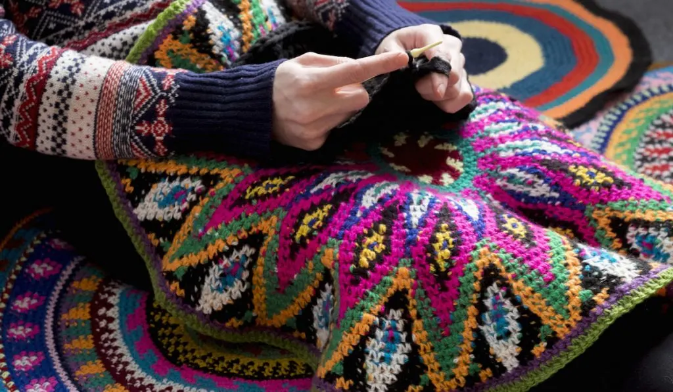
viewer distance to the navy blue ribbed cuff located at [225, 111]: 0.896 metres
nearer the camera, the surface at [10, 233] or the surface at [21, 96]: the surface at [21, 96]
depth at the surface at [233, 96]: 0.898 metres
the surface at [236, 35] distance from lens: 0.965 metres
